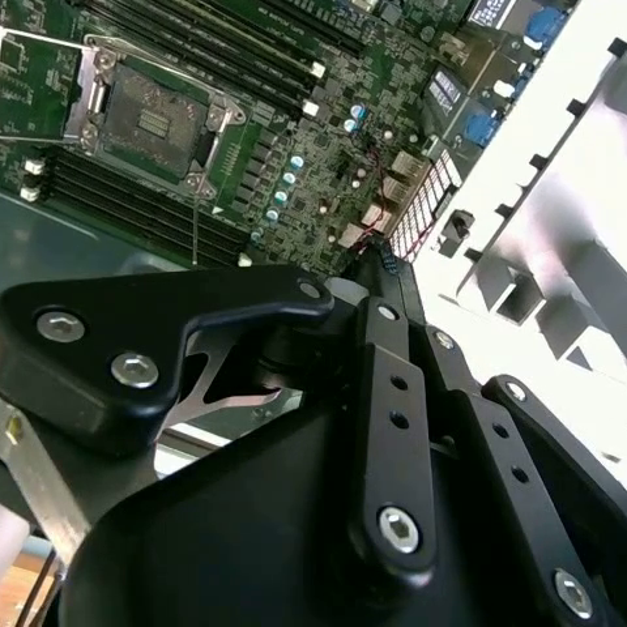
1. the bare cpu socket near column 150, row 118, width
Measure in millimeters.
About 58 mm.
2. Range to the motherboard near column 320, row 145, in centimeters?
About 33.1 cm.
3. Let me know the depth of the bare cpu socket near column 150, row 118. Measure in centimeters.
About 32.4 cm.
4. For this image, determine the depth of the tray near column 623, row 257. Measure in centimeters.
About 38.1 cm.
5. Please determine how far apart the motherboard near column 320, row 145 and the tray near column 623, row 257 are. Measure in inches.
About 9.4 in.
